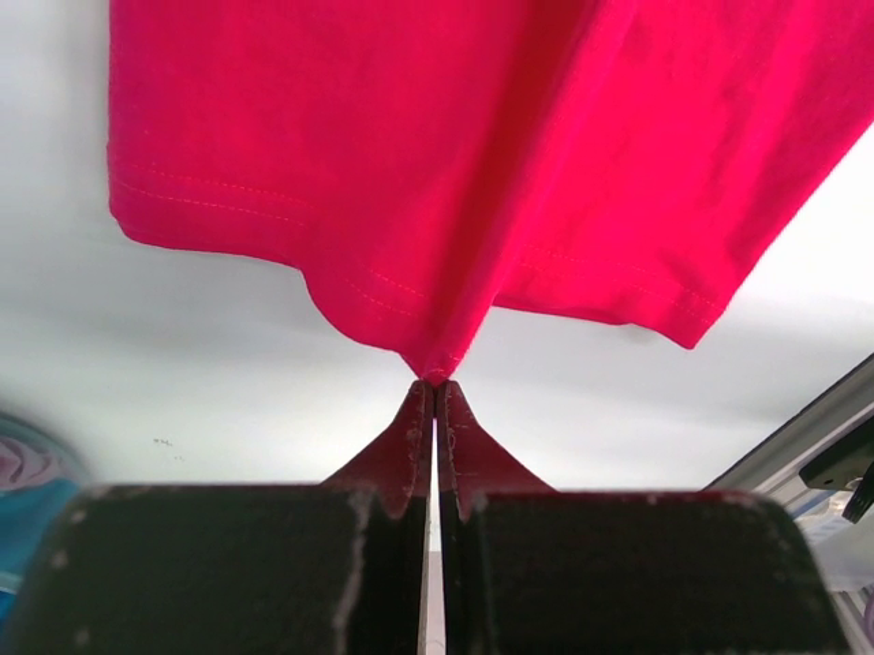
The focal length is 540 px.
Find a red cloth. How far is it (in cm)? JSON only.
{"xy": [451, 160], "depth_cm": 15.2}
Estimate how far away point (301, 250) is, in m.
0.17
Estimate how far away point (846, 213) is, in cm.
19.9
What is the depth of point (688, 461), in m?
0.32
